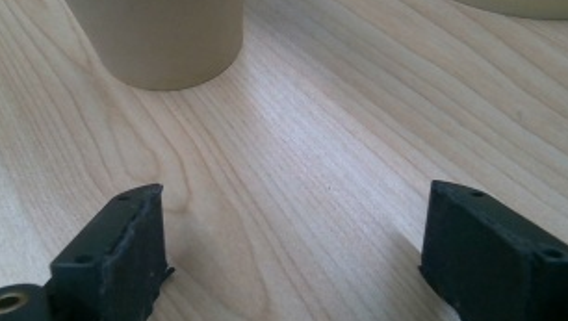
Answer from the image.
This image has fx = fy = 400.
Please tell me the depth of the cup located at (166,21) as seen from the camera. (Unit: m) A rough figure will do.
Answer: 0.11 metres
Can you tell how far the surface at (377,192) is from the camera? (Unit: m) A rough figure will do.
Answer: 0.12 metres
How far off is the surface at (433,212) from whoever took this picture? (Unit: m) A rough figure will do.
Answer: 0.09 metres
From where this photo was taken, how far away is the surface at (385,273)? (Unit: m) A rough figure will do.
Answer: 0.10 metres
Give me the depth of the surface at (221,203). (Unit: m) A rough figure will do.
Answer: 0.11 metres
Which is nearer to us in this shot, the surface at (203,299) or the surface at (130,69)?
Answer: the surface at (203,299)
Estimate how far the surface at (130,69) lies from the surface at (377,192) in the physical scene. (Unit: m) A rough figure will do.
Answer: 0.09 metres
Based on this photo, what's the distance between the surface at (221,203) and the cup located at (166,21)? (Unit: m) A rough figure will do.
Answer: 0.05 metres
